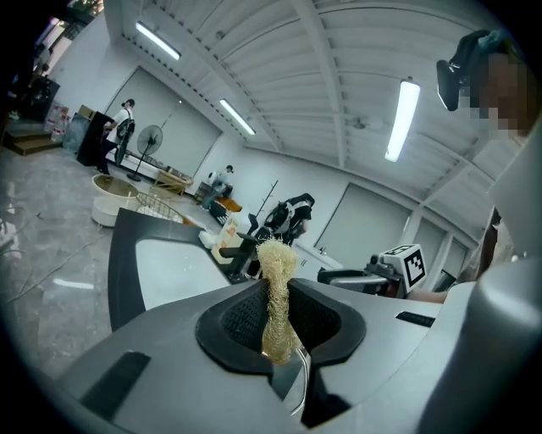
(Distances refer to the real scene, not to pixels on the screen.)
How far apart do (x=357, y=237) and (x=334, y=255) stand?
2.177 feet

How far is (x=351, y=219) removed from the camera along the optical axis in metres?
2.689

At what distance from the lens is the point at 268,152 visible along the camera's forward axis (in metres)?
4.058

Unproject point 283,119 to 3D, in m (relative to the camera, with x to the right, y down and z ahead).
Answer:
(0.178, -2.190, 2.516)

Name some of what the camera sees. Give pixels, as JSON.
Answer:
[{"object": "loofah scrubber", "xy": [276, 264]}]

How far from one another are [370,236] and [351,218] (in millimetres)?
579

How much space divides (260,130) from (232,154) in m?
1.623

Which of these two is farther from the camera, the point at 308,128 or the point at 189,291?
the point at 308,128

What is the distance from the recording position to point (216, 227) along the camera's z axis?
2.975m

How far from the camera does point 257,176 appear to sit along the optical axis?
12.926ft

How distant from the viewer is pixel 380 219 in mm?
2405

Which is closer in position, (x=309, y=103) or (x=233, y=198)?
(x=309, y=103)

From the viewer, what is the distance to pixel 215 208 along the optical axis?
138.28 inches

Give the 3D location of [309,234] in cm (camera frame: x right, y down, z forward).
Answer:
(80.4, 43.0, 295.3)

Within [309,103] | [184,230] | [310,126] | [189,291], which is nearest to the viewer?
[189,291]

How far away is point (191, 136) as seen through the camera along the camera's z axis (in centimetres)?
334.6

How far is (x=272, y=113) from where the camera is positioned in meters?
2.393

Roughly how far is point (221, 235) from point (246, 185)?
3727 millimetres
